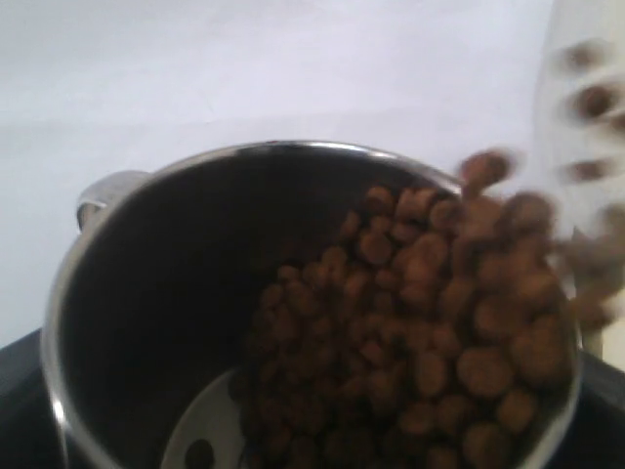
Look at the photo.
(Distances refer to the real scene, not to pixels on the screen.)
The straight-line distance between the point at x=310, y=94 and the point at x=18, y=53 is 16.3 cm.
Along the camera's viewing axis, the point at x=194, y=102 is 27.3 cm out.
The 3D distance between the point at x=534, y=146 and the point at x=194, y=102 comes to 21.1 cm.
